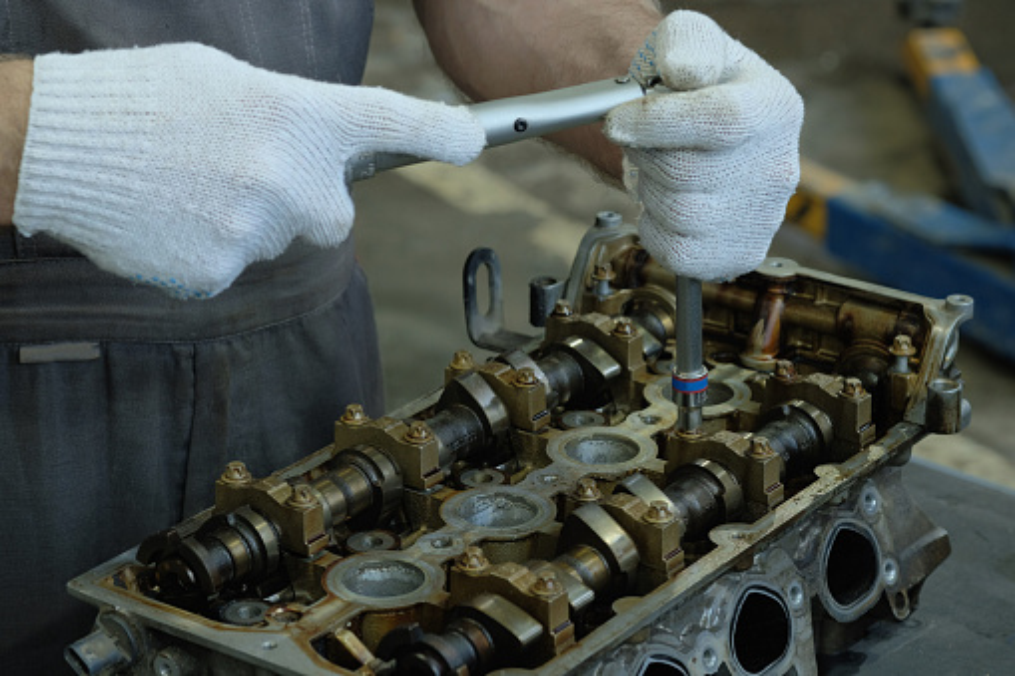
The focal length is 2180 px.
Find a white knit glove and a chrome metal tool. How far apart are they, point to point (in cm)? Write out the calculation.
White knit glove: at (206, 160), depth ≈ 83.5 cm
Chrome metal tool: at (527, 116), depth ≈ 89.7 cm
Gap across the image ≈ 12.6 cm
Depth gap = 89.7 − 83.5 = 6.2 cm
Total distance = √(gap across the image² + depth gap²) = √(12.6² + 6.2²) = 14.0 cm
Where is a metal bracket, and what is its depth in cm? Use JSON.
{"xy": [495, 312], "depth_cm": 115.2}
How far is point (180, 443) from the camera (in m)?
1.060
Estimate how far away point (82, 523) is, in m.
1.045
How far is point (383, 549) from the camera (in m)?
0.920
